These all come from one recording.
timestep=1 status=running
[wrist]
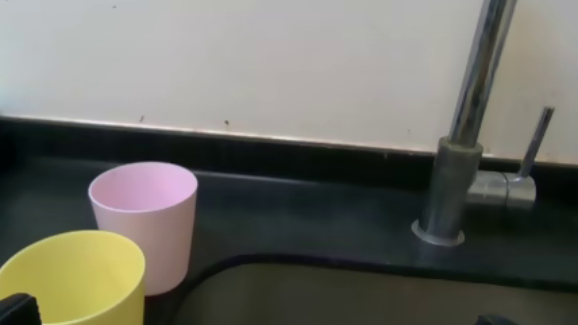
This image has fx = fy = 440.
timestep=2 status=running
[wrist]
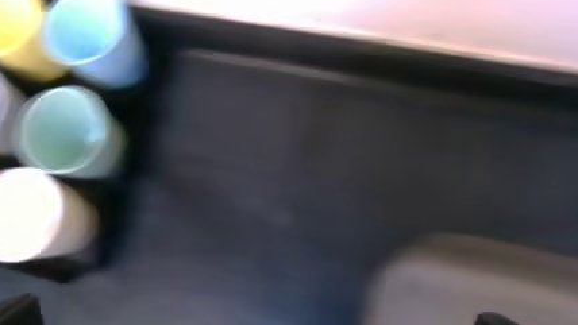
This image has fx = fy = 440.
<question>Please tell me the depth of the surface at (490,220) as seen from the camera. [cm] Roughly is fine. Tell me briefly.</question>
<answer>The surface at (490,220) sits 40 centimeters from the camera.</answer>
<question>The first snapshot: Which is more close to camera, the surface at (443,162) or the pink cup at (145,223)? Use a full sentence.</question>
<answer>In the comparison between the surface at (443,162) and the pink cup at (145,223), the closer to the camera is the pink cup at (145,223).</answer>
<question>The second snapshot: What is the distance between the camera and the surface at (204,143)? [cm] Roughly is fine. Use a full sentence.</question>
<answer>The surface at (204,143) appears at a camera distance of 43 centimeters.</answer>
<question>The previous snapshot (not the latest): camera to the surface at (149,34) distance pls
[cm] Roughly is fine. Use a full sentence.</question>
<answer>In camera coordinates, the surface at (149,34) has a depth of 47 centimeters.</answer>
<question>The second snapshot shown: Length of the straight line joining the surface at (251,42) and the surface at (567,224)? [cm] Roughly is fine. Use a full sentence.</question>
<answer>Going straight from the surface at (251,42) to the surface at (567,224) covers 32 centimeters.</answer>
